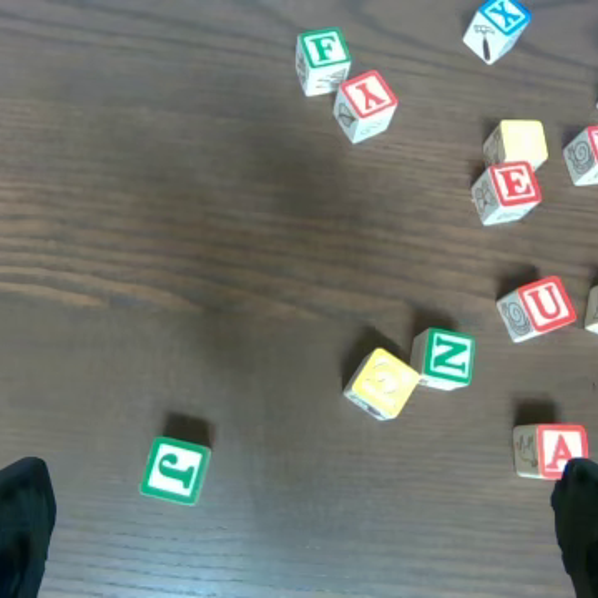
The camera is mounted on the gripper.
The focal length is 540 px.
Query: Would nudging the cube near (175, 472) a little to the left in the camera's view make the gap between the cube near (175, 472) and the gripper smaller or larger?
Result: larger
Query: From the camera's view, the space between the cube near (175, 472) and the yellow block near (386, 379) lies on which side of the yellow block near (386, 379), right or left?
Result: left
